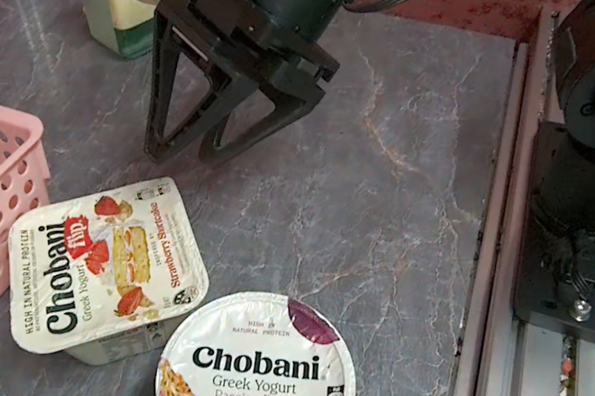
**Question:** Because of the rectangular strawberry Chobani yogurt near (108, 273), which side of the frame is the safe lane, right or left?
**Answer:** right

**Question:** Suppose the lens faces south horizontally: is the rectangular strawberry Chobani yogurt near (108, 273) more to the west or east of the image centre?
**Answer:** east

